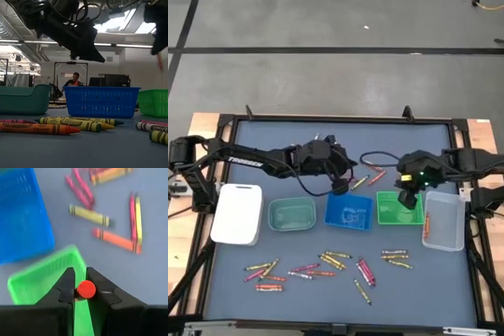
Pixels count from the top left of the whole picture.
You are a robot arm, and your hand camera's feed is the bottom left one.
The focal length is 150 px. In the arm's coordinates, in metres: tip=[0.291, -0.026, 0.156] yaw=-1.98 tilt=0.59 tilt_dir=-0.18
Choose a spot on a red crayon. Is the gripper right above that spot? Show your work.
Red crayon: pixel (86, 289)
Going straight down, the gripper lands at: (86, 281)
Error right in the picture: about 0.004 m
Error up in the picture: about -0.008 m
Picture right, in the arm's axes = (cos(yaw), sin(yaw)) = (cos(-1.98), sin(-1.98)) = (-0.398, -0.917)
Picture up, in the arm's axes = (-sin(yaw), cos(yaw)) = (0.917, -0.398)
Move = error right * picture right + error up * picture up = 0.004 * (-0.398, -0.917) + (-0.008) * (0.917, -0.398) = (-0.009, 0.000) m
Target = tip + move = (0.291, -0.026) + (-0.009, 0.000) = (0.282, -0.026) m
Distance to move = sqrt((-0.009)^2 + 0.000^2) = 0.009 m
Lined up (within 0.02 m)? 0.009 < 0.02, so yes
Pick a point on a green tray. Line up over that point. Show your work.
Green tray: pixel (48, 280)
Going straight down, the gripper lands at: (86, 281)
Error right in the picture: about -0.067 m
Error up in the picture: about 0.003 m
Picture right, in the arm's axes = (cos(yaw), sin(yaw)) = (cos(-1.98), sin(-1.98)) = (-0.398, -0.917)
Picture up, in the arm's axes = (-sin(yaw), cos(yaw)) = (0.917, -0.398)
Move = error right * picture right + error up * picture up = -0.067 * (-0.398, -0.917) + 0.003 * (0.917, -0.398) = (0.029, 0.060) m
Target = tip + move = (0.291, -0.026) + (0.029, 0.060) = (0.320, 0.034) m
Distance to move = sqrt(0.029^2 + 0.060^2) = 0.067 m
Lined up already (within 0.02 m)? 0.067 >= 0.02, so no
